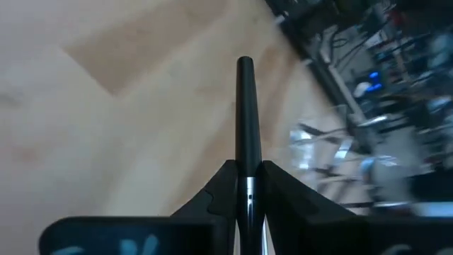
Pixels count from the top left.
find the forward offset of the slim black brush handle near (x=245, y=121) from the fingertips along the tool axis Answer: 0.5 centimetres more.
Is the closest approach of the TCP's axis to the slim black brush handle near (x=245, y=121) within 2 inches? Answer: yes
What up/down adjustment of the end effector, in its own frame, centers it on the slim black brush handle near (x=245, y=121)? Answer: Move the gripper 2.1 centimetres up.
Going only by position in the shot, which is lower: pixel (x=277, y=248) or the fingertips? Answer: In the shot, pixel (x=277, y=248) appears lower than the fingertips.
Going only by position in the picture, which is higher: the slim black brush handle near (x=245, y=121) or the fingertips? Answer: The slim black brush handle near (x=245, y=121) is higher in the picture.
